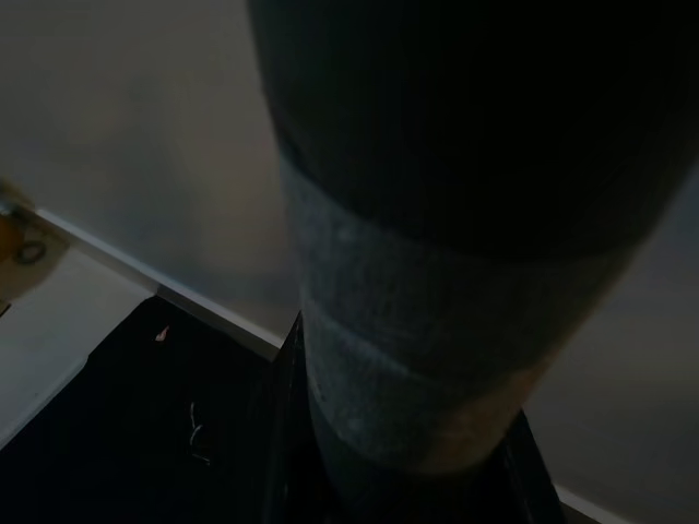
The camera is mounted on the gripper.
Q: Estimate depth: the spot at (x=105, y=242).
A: Roughly 76.5 cm from the viewpoint.
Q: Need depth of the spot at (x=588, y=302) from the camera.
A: 5.8 cm.
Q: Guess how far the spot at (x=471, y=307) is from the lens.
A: Its depth is about 5.1 cm.
